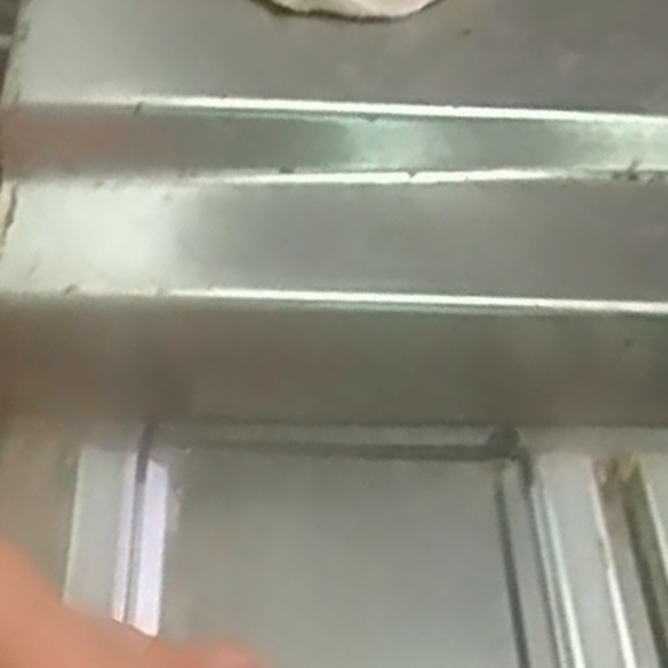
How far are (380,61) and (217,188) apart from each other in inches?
4.86

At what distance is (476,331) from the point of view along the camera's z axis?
0.60 metres

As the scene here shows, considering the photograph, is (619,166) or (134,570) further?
(619,166)

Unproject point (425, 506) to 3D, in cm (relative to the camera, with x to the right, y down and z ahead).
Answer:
(5.0, 9.5, 62.2)

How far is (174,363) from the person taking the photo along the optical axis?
616 millimetres

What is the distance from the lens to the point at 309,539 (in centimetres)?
63.2

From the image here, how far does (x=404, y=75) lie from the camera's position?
639 mm

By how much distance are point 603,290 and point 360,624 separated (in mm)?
228

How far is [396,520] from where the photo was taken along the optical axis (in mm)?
625

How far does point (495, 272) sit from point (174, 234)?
0.548ft

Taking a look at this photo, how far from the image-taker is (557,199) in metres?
0.62

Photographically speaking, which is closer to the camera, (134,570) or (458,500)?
(134,570)

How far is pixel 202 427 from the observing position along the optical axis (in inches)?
24.61

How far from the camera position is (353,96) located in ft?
2.06

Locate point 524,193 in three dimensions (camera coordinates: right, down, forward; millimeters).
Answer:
(103, -76, 624)

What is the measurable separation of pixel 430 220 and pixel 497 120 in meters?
0.07

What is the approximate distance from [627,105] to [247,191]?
0.21 m

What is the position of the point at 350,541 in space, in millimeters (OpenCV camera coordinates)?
(9, 116, 629)

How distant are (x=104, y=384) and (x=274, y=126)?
170 millimetres

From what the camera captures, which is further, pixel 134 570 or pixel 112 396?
pixel 112 396

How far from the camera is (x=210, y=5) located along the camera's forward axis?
68.1 cm
